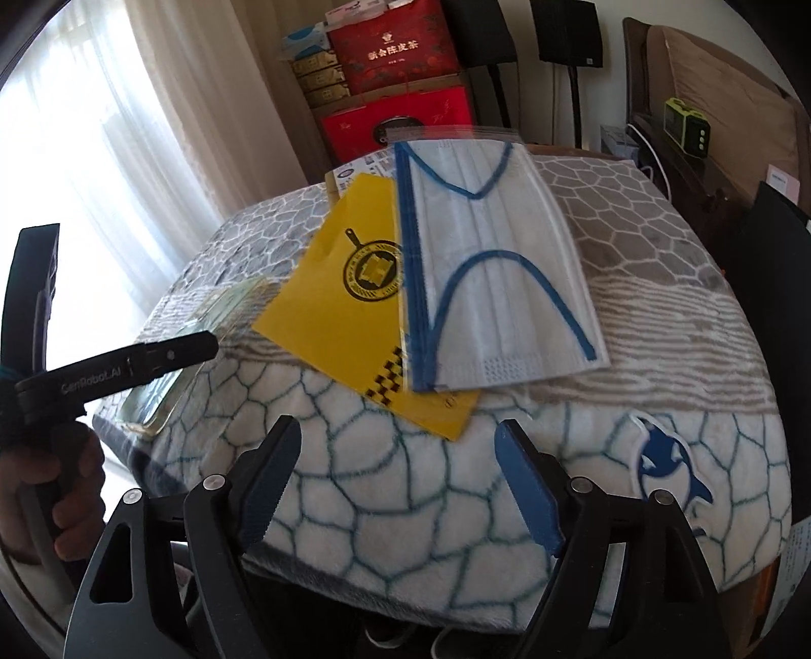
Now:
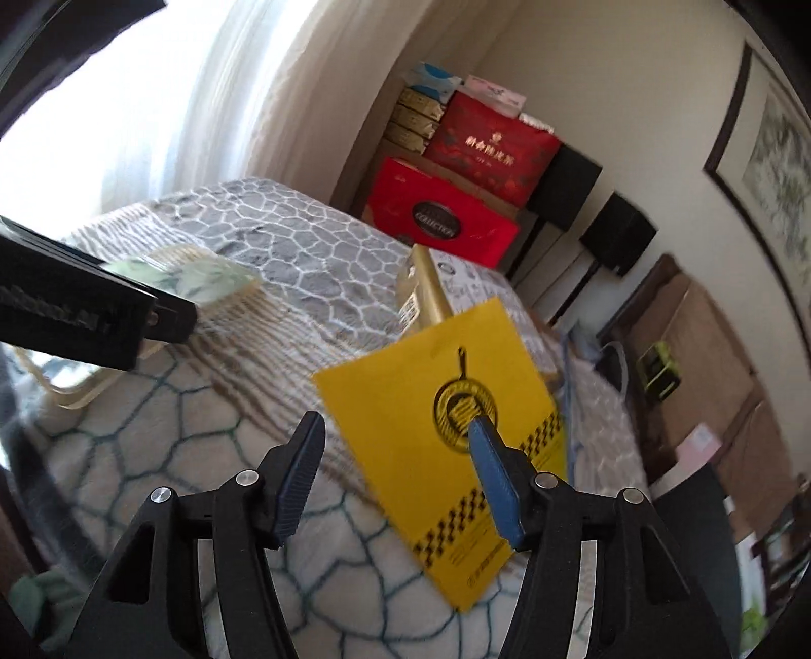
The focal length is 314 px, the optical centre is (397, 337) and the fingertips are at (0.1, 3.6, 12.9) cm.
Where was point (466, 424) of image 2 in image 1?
[378, 276]
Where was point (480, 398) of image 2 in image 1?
[381, 250]
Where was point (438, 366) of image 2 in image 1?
[336, 255]
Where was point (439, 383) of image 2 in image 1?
[342, 266]
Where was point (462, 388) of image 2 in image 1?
[361, 254]
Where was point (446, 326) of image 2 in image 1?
[330, 224]
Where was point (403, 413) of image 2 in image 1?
[325, 304]
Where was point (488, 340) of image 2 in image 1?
[366, 207]
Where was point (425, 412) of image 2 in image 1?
[340, 292]
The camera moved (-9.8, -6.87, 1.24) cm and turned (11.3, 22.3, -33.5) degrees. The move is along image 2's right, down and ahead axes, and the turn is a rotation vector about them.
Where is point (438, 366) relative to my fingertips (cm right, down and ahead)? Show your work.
Match in image 1: (336, 255)
Lens distortion: small
Corrected for the turn = (336, 255) rotated by (-11.3, -22.3, 33.5) degrees = (251, 251)
Shift in x = 251 − 438 = -187 px
Pixels from centre = 251 − 397 = -146 px
Depth = (focal length × move right − pixels from centre × move ahead) / shift = (314 × (-9.8) − (-146) × 1.24) / (-187) = (-3077.2 − (-181.04)) / (-187) = -2896.16 / (-187) = 15.5 cm
Right of the camera = (x − centre x) × depth / focal length = (438 − 397) × 15.5 / 314 = 2.0 cm
Down from the camera = (y − centre y) × depth / focal length = (366 − 337) × 15.5 / 314 = 1.4 cm
From the fingertips = (right, down, depth) − fingertips = (2.0, 1.4, 15.5) − (0.1, 3.6, 12.9) = (1.9, -2.2, 2.6) cm
Between the fingers? no
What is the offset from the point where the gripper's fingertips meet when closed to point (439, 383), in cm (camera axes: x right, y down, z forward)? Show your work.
Match in image 1: (342, 266)
Lens distortion: small
Corrected for the turn = (342, 266) rotated by (-11.3, -22.3, 33.5) degrees = (250, 264)
Shift in x = 250 − 439 = -189 px
Pixels from centre = 250 − 397 = -147 px
Depth = (focal length × move right − pixels from centre × move ahead) / shift = (314 × (-9.8) − (-147) × 1.24) / (-189) = (-3077.2 − (-182.28)) / (-189) = -2894.92 / (-189) = 15.3 cm
Right of the camera = (x − centre x) × depth / focal length = (439 − 397) × 15.3 / 314 = 2.0 cm
Down from the camera = (y − centre y) × depth / focal length = (383 − 337) × 15.3 / 314 = 2.2 cm
From the fingertips = (right, down, depth) − fingertips = (2.0, 2.2, 15.3) − (0.1, 3.6, 12.9) = (1.9, -1.4, 2.4) cm
Between the fingers? no
